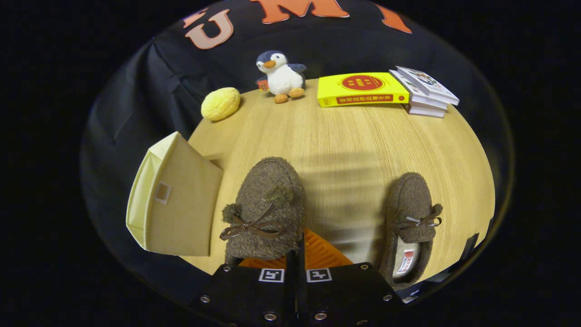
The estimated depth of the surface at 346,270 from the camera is 0.063 metres.
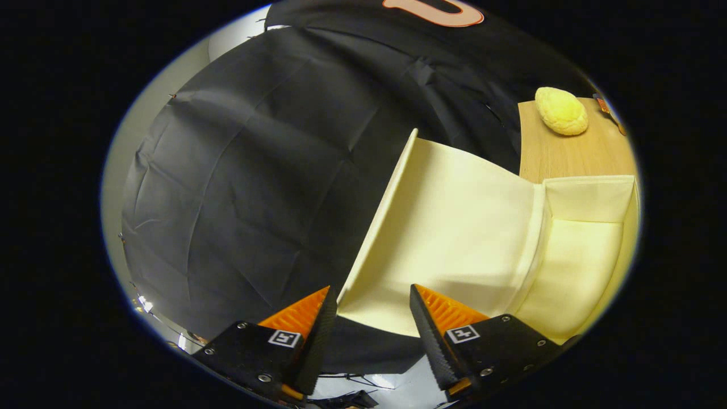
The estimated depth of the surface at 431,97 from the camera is 0.664 metres.
